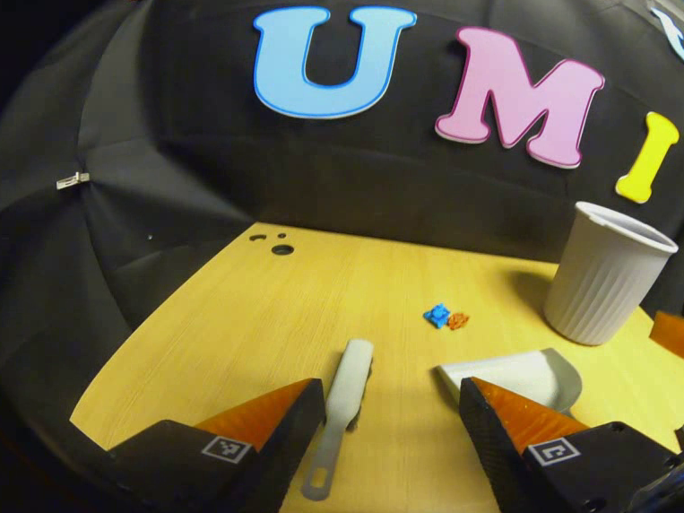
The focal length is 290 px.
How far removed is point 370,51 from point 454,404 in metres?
0.680

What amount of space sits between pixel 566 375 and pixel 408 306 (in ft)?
0.994

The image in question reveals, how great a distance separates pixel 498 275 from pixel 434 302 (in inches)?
8.87

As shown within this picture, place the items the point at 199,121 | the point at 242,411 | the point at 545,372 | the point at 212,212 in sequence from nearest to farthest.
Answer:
the point at 242,411 < the point at 545,372 < the point at 199,121 < the point at 212,212

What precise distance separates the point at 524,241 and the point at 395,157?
0.411 meters

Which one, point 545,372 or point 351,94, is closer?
point 545,372

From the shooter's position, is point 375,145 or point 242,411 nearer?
point 242,411

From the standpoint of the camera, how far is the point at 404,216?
650 millimetres

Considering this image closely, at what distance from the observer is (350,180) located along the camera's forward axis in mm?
615

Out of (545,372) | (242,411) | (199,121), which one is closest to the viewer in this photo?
(242,411)

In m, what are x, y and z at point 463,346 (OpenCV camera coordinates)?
(0.188, 0.164, 0.402)

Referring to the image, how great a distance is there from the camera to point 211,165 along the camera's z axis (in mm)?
626

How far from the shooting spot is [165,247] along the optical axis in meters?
0.649

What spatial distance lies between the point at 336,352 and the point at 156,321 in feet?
1.014

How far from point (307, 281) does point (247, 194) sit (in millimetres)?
307

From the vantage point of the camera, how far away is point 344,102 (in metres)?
0.493

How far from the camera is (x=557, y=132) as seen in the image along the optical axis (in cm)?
42.5

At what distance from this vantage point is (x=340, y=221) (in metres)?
0.695

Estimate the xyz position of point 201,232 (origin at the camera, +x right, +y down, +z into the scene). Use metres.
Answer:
(-0.383, -0.070, 0.707)

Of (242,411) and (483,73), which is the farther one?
(483,73)

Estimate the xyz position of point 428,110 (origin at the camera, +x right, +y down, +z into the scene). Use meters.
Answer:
(0.161, -0.330, 0.482)

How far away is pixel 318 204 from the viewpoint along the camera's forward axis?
0.663 metres

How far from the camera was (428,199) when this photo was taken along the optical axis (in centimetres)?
61.2
